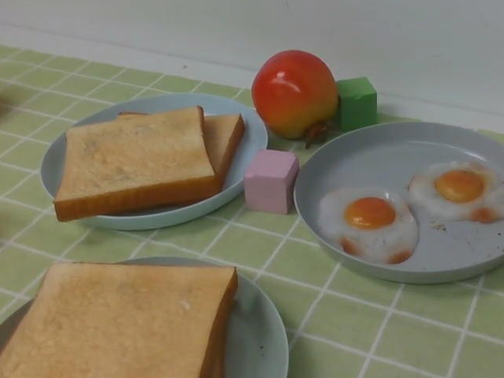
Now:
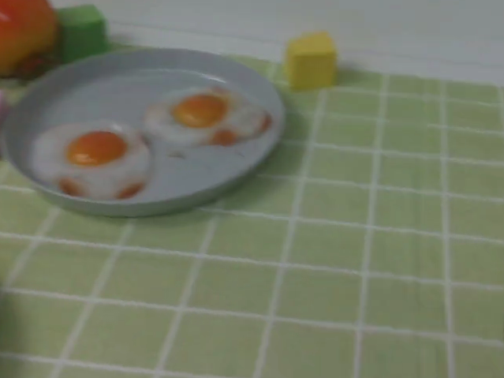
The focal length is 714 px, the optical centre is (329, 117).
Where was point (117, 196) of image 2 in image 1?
[388, 260]
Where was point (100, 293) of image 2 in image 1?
[376, 351]
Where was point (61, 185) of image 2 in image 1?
[342, 243]
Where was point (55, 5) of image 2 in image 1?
[335, 78]
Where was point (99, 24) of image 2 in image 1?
[373, 96]
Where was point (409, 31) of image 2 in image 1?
out of view
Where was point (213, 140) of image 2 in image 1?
[473, 217]
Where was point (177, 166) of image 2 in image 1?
[442, 238]
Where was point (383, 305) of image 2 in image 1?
out of view
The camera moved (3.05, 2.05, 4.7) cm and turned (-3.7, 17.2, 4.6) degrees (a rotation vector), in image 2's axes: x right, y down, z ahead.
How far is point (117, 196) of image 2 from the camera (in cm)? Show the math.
Same point in image 1: (388, 260)
Lens distortion: small
Corrected for the turn = (388, 260) rotated by (3.7, -17.2, -4.6) degrees = (181, 218)
Disparity in x = 181 - 117 = 64 px
Pixels from centre = 181 - 329 = -148 px
Depth = (focal length * move right - pixels from centre * move ahead) / disparity = (714 * 3.05 - (-148) * 4.7) / 64 = (2177.7 - (-695.6)) / 64 = 2873.3 / 64 = 44.9 cm
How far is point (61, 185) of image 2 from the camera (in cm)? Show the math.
Same point in image 1: (342, 243)
Lens distortion: small
Corrected for the turn = (342, 243) rotated by (3.7, -17.2, -4.6) degrees = (132, 207)
Disparity in x = 132 - 61 = 71 px
Pixels from centre = 132 - 329 = -197 px
Depth = (focal length * move right - pixels from centre * move ahead) / disparity = (714 * 3.05 - (-197) * 4.7) / 71 = (2177.7 - (-925.9)) / 71 = 3103.6 / 71 = 43.7 cm
